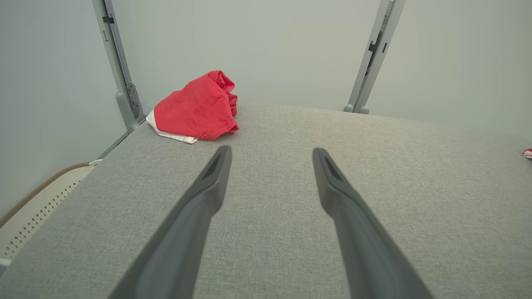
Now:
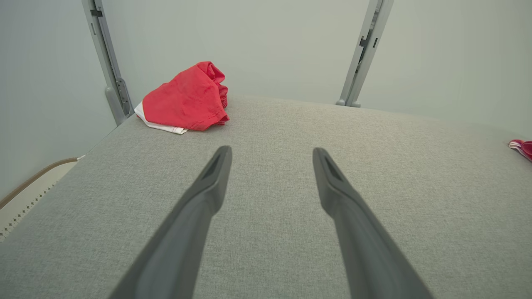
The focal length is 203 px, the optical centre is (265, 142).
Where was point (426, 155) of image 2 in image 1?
[439, 166]
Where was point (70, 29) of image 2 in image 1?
[83, 37]
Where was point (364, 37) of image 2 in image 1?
[373, 42]
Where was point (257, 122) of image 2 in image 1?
[266, 131]
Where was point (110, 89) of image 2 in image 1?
[121, 94]
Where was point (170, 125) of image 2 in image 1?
[181, 134]
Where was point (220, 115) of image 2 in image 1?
[231, 124]
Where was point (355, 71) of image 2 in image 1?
[364, 77]
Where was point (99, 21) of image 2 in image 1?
[110, 27]
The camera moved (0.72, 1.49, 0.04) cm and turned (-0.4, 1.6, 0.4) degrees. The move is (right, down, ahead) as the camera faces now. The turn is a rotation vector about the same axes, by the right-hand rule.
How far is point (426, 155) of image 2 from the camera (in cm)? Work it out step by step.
Match in image 1: (439, 166)
Lens distortion: small
With the camera's turn undone = (439, 166) rotated by (0.4, -1.6, -0.4) degrees = (429, 163)
Shift in y = 163 - 155 = 8 px, too small to triangulate
Depth ~ 36.6 cm
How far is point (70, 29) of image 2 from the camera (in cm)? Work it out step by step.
Match in image 1: (83, 37)
Lens distortion: too large to triangulate
Depth ~ 56.8 cm
